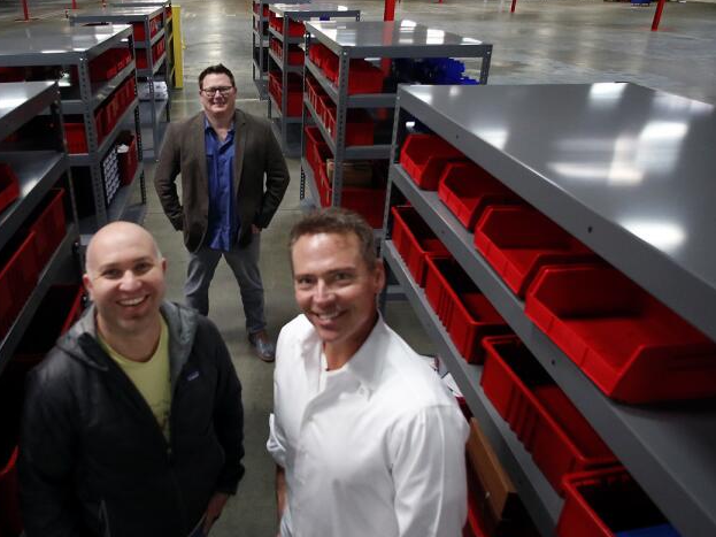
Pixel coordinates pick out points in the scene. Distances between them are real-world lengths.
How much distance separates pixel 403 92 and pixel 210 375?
1859 millimetres

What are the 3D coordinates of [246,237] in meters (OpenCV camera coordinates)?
(-0.77, -0.21, 3.65)

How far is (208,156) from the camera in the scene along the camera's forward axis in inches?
134

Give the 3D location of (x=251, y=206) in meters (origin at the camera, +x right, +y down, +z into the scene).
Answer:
(-0.72, -0.41, 3.53)

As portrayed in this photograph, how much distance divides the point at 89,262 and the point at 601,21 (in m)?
26.4

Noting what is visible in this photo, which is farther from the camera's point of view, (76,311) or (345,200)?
(345,200)

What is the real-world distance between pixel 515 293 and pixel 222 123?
86.4 inches

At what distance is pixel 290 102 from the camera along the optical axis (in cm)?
834

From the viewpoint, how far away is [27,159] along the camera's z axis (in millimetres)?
2830

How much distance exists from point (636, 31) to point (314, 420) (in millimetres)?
22084

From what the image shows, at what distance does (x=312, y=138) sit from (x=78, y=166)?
258cm

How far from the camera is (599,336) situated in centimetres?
189

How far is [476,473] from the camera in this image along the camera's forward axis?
8.26 feet

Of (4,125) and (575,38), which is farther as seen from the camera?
(575,38)

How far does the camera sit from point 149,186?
661cm

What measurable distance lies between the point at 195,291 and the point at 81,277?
2.58 ft

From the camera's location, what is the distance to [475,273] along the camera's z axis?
223 centimetres

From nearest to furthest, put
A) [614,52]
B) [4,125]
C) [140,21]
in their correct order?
[4,125], [140,21], [614,52]

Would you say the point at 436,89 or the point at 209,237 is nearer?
the point at 436,89

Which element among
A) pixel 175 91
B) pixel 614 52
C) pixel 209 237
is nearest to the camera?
pixel 209 237

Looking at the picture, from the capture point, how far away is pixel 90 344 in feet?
4.63

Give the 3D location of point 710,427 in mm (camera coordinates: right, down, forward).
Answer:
(779, 353, 1536)

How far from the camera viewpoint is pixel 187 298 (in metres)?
3.75
